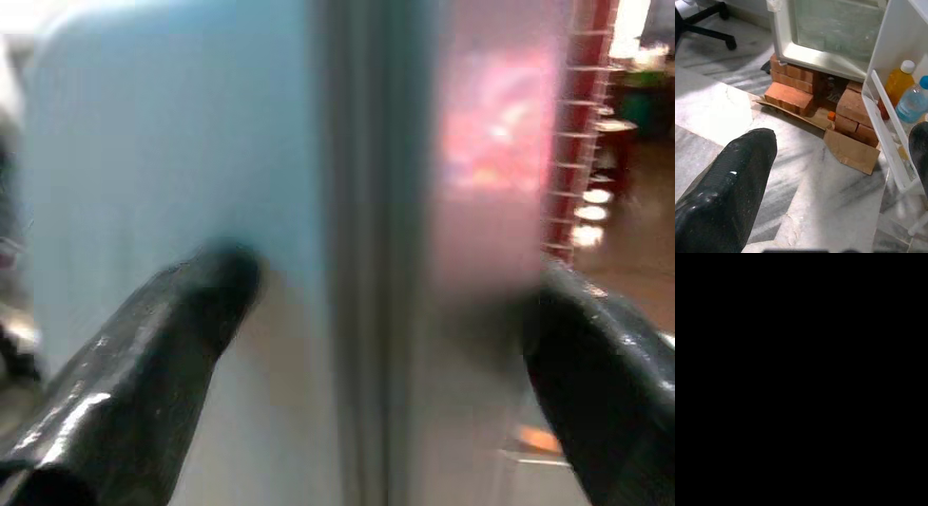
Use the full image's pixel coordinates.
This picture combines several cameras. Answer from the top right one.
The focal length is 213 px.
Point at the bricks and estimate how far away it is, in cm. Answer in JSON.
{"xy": [791, 90], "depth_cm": 93.8}
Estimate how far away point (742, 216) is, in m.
0.066
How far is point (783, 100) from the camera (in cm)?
90.8
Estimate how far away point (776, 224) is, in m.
0.726
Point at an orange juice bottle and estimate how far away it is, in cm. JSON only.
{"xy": [896, 86], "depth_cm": 50.2}
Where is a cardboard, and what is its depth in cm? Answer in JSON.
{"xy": [852, 152], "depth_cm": 83.4}
